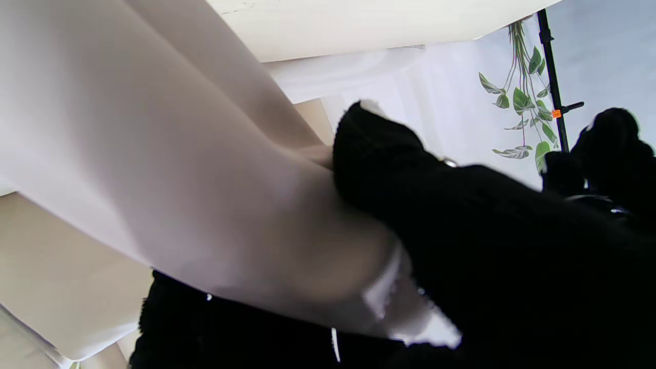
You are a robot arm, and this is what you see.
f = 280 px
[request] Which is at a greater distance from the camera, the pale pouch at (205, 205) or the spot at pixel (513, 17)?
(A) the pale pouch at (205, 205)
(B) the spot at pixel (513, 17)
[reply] B
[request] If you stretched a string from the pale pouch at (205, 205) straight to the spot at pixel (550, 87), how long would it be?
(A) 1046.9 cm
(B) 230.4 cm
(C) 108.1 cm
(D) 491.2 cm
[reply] C
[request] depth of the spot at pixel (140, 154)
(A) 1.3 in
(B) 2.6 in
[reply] B
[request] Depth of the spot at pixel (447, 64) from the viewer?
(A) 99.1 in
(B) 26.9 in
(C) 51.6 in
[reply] B
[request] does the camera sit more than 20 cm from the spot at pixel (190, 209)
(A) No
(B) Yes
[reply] A
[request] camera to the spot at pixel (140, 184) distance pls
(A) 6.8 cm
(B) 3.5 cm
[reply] A
